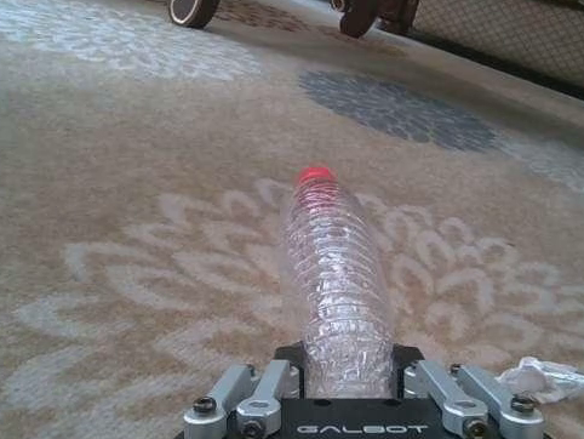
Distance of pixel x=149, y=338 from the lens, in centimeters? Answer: 25.0
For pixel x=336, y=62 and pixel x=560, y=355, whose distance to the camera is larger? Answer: pixel x=336, y=62
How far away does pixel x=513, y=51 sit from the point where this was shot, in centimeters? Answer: 167.0
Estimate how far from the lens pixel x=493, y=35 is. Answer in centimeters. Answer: 169.3
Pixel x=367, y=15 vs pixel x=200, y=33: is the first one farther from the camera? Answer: Yes
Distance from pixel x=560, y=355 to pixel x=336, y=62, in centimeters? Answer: 87.5
